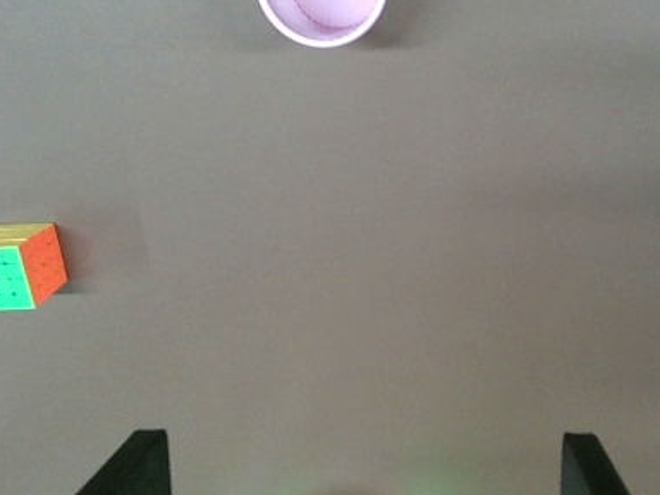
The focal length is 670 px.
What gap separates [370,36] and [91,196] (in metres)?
0.292

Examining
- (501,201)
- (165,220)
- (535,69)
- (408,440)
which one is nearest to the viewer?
(535,69)

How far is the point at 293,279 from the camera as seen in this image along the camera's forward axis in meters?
0.635

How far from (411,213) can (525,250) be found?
10.9 cm

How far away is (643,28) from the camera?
507 mm

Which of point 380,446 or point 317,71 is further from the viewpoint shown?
point 380,446

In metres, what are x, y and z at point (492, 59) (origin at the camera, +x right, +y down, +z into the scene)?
(0.134, -0.156, 0.533)

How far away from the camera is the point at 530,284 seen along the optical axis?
605 mm

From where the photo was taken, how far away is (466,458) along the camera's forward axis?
68.9cm

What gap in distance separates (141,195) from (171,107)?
88 mm

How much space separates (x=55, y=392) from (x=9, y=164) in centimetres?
24.2

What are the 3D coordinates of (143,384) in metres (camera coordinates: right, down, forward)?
(-0.186, 0.137, 0.703)

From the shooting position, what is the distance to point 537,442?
0.670 meters

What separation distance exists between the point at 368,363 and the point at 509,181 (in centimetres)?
22.7

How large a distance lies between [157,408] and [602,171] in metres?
0.498

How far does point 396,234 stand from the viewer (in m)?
0.604

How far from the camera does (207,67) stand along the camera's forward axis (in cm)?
57.0

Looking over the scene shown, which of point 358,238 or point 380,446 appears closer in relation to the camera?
point 358,238

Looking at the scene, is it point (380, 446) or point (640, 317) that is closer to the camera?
point (640, 317)

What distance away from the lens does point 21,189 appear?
63.6 cm

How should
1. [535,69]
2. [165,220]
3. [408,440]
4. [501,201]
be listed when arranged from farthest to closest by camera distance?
[408,440] → [165,220] → [501,201] → [535,69]

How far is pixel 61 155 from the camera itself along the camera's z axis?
2.029 ft

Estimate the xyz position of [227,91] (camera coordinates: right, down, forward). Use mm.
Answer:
(-85, -133, 575)
